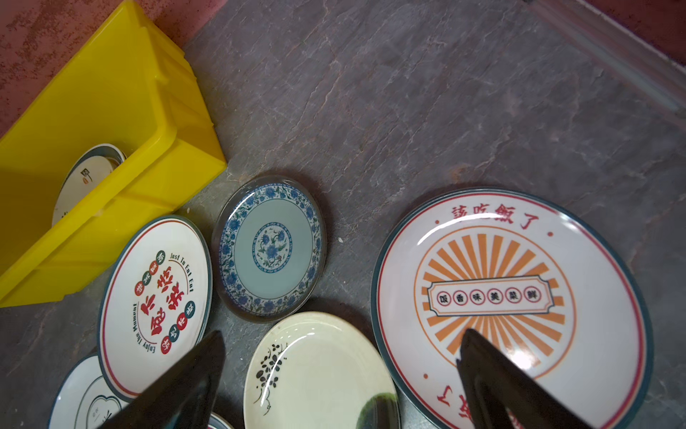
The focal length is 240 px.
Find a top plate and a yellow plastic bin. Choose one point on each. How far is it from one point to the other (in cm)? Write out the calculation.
Top plate: at (268, 236), depth ≈ 28.0 cm
Yellow plastic bin: at (122, 97), depth ≈ 39.7 cm
Gap in the image plane ≈ 34.1 cm
Depth gap = 39.7 − 28.0 = 11.7 cm
Straight-line distance = √(gap in the image plane² + depth gap²) = √(34.1² + 11.7²) = 36.1 cm
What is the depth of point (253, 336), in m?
0.267
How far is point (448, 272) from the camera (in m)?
0.211
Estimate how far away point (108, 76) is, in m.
0.366
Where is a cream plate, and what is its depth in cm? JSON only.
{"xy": [318, 380], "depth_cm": 23.2}
